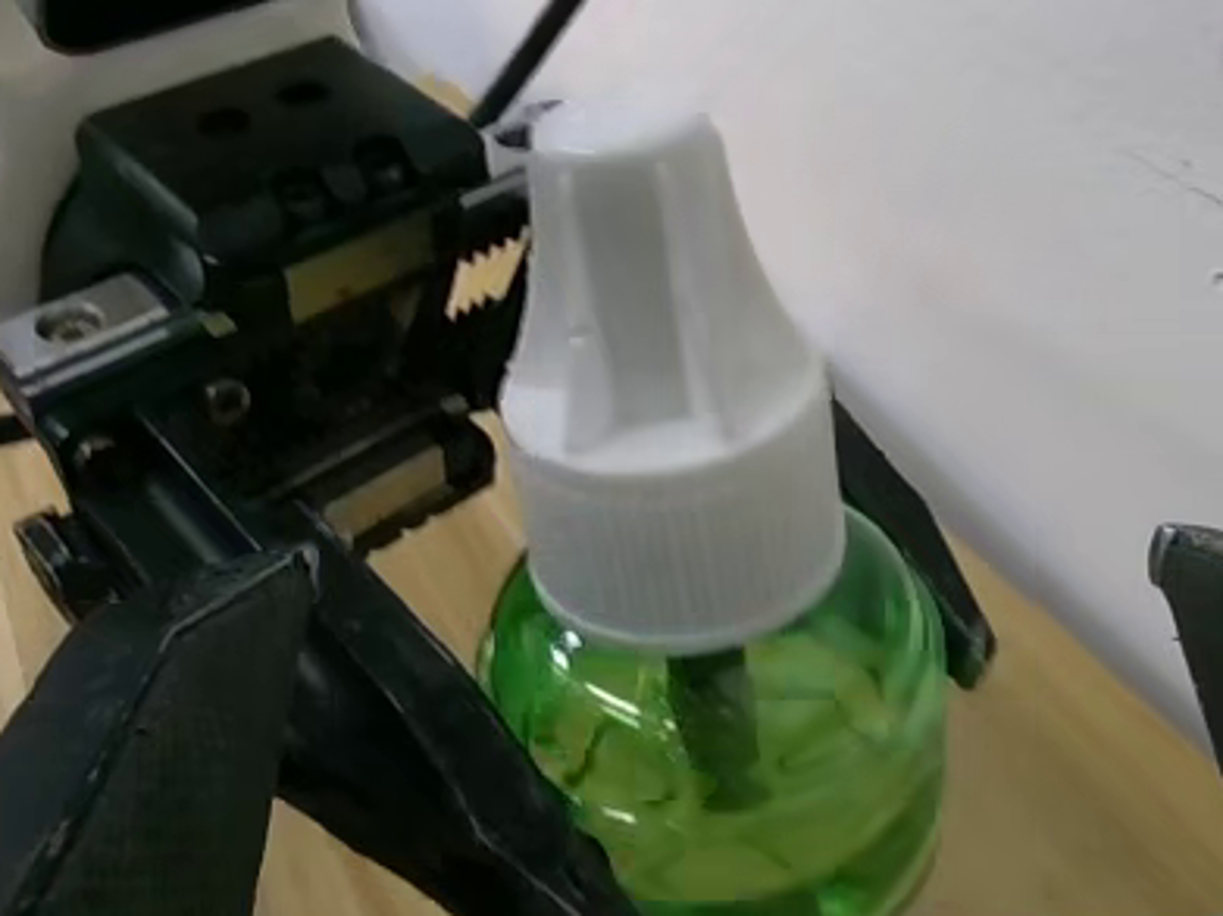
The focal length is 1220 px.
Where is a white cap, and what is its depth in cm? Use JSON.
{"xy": [667, 395], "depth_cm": 10.2}
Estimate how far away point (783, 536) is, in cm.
10.7
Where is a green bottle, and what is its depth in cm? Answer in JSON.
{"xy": [714, 654], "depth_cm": 11.0}
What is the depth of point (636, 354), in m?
0.100
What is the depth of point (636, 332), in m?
0.100
